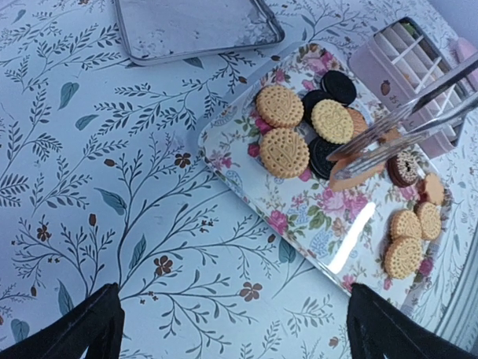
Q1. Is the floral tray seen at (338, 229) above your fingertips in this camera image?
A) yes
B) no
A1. A)

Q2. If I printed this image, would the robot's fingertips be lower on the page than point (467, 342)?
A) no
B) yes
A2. A)

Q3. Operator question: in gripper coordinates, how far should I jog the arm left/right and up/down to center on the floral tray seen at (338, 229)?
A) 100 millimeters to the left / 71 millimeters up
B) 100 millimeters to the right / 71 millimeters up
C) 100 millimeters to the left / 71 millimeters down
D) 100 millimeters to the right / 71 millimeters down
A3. D)

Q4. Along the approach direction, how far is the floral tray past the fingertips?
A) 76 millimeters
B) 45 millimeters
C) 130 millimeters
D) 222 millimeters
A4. C)

